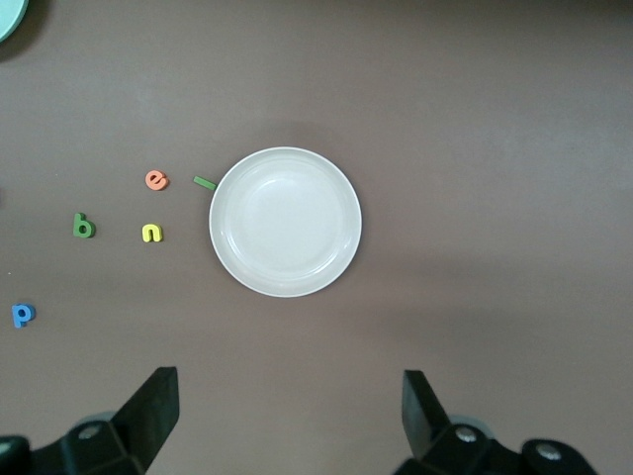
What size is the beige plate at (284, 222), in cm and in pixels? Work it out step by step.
Real size ≈ 19.9 cm
Edge pixels: (209, 222), (361, 222)
Size in the image = 361 − 209 = 152 px
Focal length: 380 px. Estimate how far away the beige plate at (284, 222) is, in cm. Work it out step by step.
Depth = focal length × real size ÷ size in the image = 380 × 19.9 ÷ 152 = 49.7 cm
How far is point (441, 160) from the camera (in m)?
0.515
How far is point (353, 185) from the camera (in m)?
0.519
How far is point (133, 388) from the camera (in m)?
0.563
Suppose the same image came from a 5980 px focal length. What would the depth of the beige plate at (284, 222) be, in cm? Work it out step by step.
Depth = focal length × real size ÷ size in the image = 5980 × 19.9 ÷ 152 = 782.9 cm
